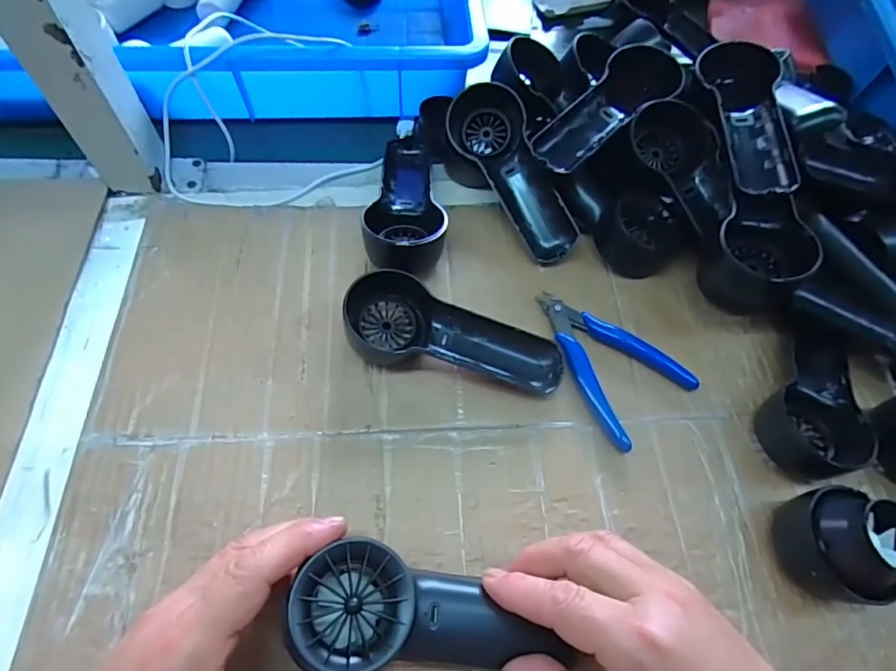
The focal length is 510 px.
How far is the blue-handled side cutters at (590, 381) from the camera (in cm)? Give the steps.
Endpoints: (537, 297), (698, 388)
True size ≈ 13.2 cm
Size in the image = √((698 − 537)² + (388 − 297)²) = 185 px
Distance from the camera = focal length × true size ÷ size in the image = 510 × 13.2 ÷ 185 = 36.4 cm
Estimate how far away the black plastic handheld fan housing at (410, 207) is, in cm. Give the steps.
Endpoints: (413, 136), (383, 268)
True size ≈ 10.8 cm
Size in the image = √((413 − 383)² + (268 − 136)²) = 135 px
Distance from the camera = focal length × true size ÷ size in the image = 510 × 10.8 ÷ 135 = 40.8 cm
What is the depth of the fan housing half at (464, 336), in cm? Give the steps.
Endpoints: (346, 291), (554, 390)
True size ≈ 15.8 cm
Size in the image = √((554 − 346)² + (390 − 291)²) = 230 px
Distance from the camera = focal length × true size ÷ size in the image = 510 × 15.8 ÷ 230 = 35.0 cm
